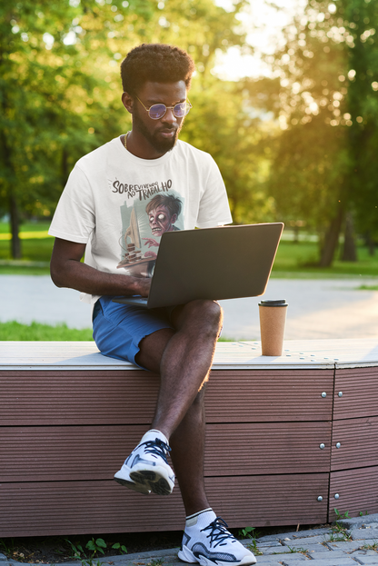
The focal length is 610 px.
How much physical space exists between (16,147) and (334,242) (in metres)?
12.7

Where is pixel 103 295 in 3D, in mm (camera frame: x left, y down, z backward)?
(378, 56, -2695)

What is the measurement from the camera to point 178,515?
2.58m

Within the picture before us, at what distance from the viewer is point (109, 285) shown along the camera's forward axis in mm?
2547

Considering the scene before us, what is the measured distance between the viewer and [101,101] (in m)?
20.6

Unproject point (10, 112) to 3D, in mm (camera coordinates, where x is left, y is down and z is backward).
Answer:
(6189, -5922, -21219)

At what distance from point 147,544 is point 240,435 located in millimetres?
652

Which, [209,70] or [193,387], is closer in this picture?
[193,387]

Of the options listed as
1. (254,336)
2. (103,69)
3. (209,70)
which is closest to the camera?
(254,336)

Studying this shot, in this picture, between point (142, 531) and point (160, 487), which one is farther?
point (142, 531)

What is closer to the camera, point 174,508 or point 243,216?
point 174,508

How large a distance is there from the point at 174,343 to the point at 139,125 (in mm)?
1024

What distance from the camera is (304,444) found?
2682 mm

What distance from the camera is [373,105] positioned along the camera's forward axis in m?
21.2

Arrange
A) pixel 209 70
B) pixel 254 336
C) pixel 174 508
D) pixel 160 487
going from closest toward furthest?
pixel 160 487 < pixel 174 508 < pixel 254 336 < pixel 209 70

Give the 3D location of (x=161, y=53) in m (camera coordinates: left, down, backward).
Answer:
(0.12, -1.00, -2.67)

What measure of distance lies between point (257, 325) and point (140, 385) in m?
5.60

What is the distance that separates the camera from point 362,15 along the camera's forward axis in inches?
864

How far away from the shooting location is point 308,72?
75.2 ft

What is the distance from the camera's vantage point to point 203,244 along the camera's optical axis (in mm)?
2244

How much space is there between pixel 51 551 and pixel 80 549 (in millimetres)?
140

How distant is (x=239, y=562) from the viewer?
2180 millimetres

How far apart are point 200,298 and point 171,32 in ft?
83.9
